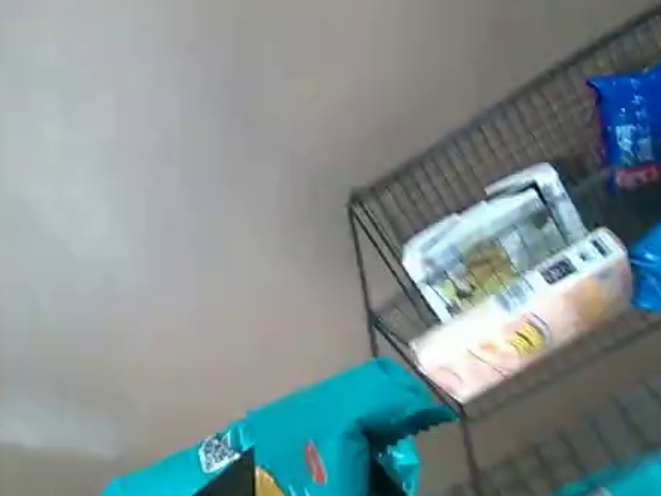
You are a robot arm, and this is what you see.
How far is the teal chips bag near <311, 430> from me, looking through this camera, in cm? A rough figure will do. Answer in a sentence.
The depth at the teal chips bag near <311, 430> is 14 cm.
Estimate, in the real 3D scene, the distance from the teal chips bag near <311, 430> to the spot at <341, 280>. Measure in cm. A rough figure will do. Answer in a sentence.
Between the teal chips bag near <311, 430> and the spot at <341, 280>, the distance is 46 cm.
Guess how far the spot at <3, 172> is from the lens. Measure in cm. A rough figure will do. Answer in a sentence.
The estimated depth of the spot at <3, 172> from the camera is 61 cm.
